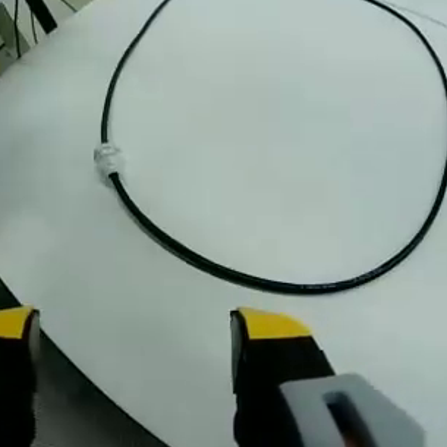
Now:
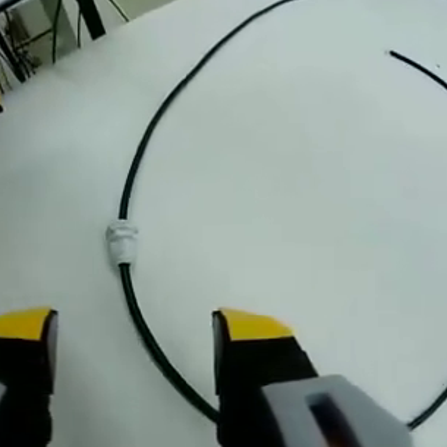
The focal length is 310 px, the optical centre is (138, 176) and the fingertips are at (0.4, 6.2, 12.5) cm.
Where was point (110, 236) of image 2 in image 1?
[97, 157]
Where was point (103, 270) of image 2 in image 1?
[95, 186]
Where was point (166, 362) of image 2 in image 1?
[167, 237]
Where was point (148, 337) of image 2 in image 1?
[147, 223]
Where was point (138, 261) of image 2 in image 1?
[125, 171]
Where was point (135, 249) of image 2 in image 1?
[120, 162]
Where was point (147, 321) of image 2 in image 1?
[142, 211]
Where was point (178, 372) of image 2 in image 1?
[178, 242]
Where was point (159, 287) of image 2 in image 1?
[145, 185]
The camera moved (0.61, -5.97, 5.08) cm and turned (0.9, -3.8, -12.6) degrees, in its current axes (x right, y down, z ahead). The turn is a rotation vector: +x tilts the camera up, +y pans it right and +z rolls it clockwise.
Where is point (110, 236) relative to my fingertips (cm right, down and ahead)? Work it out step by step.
In image 1: (97, 157)
Lens distortion: small
With the camera's turn undone = (97, 157) rotated by (-0.9, 3.8, 12.6) degrees = (122, 156)
Disparity in y = 156 - 236 = -80 px
Pixels from centre = 156 - 176 = -20 px
Depth = (focal length * move down - pixels from centre * move ahead) / disparity = (310 * (-5.97) - (-20) * 5.08) / (-80) = (-1850.7 - (-101.6)) / (-80) = -1749.1 / (-80) = 21.9 cm
Right of the camera = (x - centre x) * depth / focal length = (110 - 138) * 21.9 / 310 = -2.0 cm
Down from the camera = (y - centre y) * depth / focal length = (236 - 176) * 21.9 / 310 = 4.2 cm
From the fingertips = (right, down, depth) - fingertips = (-2.0, 4.2, 21.9) - (0.4, 6.2, 12.5) = (-2.4, -2.0, 9.4) cm
Would the fingertips close on that exact spot? no
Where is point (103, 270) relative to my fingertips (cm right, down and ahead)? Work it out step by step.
In image 1: (95, 186)
Lens distortion: small
With the camera's turn undone = (95, 186) rotated by (-0.9, 3.8, 12.6) degrees = (114, 183)
Disparity in y = 183 - 270 = -87 px
Pixels from centre = 183 - 176 = 7 px
Depth = (focal length * move down - pixels from centre * move ahead) / disparity = (310 * (-5.97) - 7 * 5.08) / (-87) = (-1850.7 - 35.56) / (-87) = -1886.26 / (-87) = 21.7 cm
Right of the camera ~ -2.5 cm
Down from the camera ~ 6.9 cm
From the fingertips = (right, down, depth) - fingertips = (-2.5, 6.9, 21.7) - (0.4, 6.2, 12.5) = (-2.9, 0.7, 9.2) cm
Would the fingertips close on that exact spot? no
